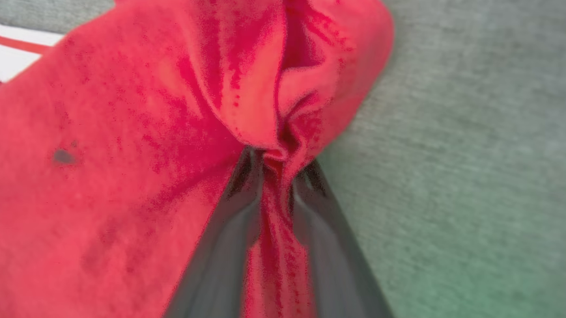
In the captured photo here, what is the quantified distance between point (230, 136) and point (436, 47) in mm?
58

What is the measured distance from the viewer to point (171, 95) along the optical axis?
0.293 feet

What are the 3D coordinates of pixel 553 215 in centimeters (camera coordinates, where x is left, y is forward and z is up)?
(-6.4, 7.7, -1.3)

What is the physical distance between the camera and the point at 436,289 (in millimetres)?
88

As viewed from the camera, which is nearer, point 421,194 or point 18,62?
point 421,194

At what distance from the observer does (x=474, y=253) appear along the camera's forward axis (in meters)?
0.083

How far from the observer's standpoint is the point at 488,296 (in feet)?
0.278

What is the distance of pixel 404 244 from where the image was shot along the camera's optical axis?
0.286 ft

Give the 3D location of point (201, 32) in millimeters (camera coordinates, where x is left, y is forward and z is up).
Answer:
(20, 74, 31)

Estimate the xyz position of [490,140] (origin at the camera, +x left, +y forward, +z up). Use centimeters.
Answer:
(-4.9, 7.7, 0.5)

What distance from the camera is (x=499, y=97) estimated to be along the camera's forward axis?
74mm

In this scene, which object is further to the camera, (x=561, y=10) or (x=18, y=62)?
(x=18, y=62)

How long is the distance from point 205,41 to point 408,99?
0.052 meters

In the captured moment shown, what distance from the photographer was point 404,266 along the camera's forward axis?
8.9cm

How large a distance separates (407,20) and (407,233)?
5.5 cm

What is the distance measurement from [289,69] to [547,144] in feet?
0.206

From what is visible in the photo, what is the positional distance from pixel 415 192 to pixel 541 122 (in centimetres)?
3.3

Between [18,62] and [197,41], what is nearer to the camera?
[197,41]

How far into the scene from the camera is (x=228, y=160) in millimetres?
92

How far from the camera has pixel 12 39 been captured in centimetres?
10.6

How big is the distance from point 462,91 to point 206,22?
0.210ft
